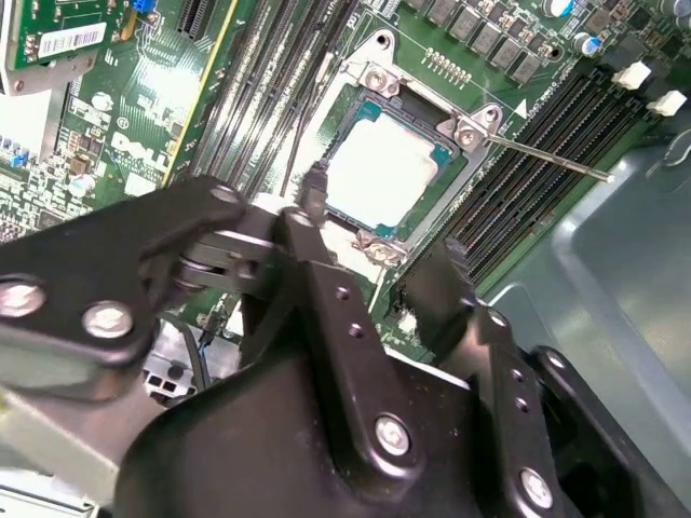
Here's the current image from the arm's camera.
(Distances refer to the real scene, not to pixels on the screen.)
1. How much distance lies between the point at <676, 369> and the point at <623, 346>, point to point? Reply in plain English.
0.020 meters or so.
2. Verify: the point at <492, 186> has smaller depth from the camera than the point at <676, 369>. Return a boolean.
False
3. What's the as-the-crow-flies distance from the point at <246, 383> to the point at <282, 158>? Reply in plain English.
It comes to 0.146 meters.
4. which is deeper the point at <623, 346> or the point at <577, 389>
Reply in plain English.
I'd go with the point at <623, 346>.
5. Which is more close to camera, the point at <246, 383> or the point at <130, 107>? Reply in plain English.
The point at <246, 383> is closest.
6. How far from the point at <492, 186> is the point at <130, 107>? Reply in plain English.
roughly 0.168 meters
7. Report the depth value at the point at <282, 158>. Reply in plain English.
That's 0.197 meters.
